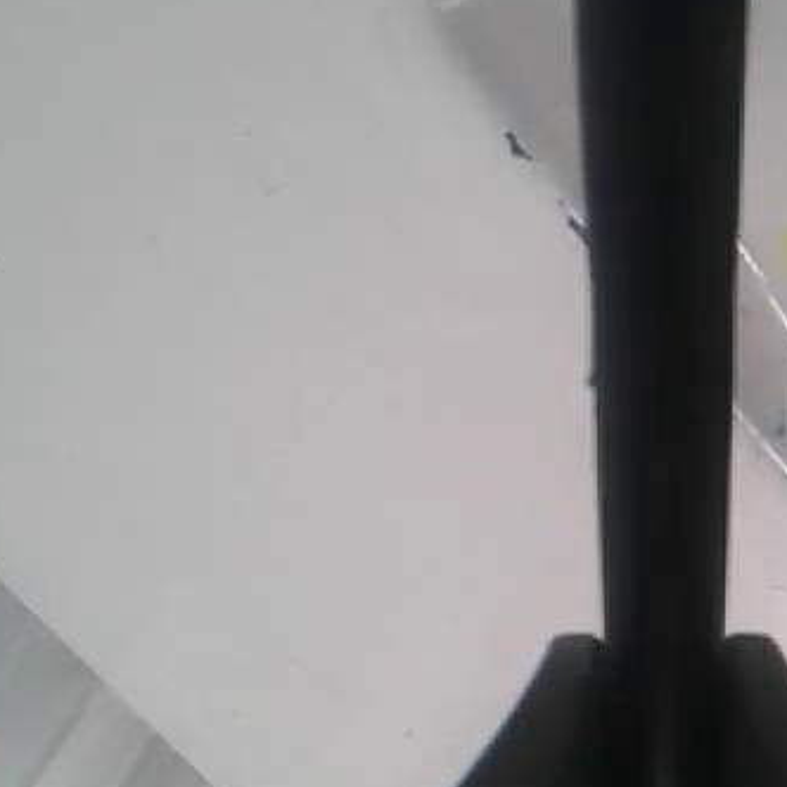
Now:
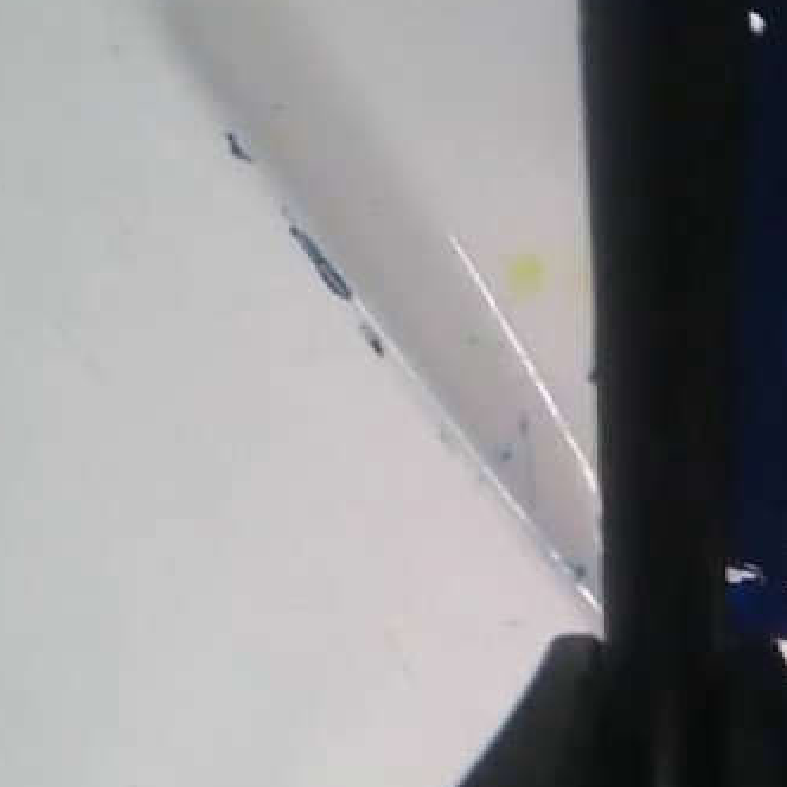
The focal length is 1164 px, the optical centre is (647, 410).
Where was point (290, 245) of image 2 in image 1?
[567, 238]
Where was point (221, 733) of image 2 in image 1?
[489, 685]
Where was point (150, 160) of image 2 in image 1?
[424, 159]
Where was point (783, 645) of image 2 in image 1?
out of view
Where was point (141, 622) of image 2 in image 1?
[414, 585]
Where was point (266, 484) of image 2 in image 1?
[533, 459]
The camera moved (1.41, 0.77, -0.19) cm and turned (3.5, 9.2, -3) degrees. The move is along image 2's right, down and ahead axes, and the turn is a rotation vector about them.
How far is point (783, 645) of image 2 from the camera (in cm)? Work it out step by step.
In image 1: out of view, so can't triangulate
Estimated depth ≈ 21.4 cm
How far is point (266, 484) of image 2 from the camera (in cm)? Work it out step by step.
In image 1: (533, 459)
Lens distortion: small
Corrected for the turn = (533, 459) rotated by (-3.5, -9.2, 3) degrees = (334, 522)
Parallax in x = 334 - 266 = 68 px
Pixels from centre = 334 - 647 = -313 px
Depth = (focal length · move right - pixels from centre · move ahead) / parallax = (1164 · 1.41 - (-313) · (-0.19)) / 68 = (1641.24 - 59.47) / 68 = 1581.77 / 68 = 23.3 cm
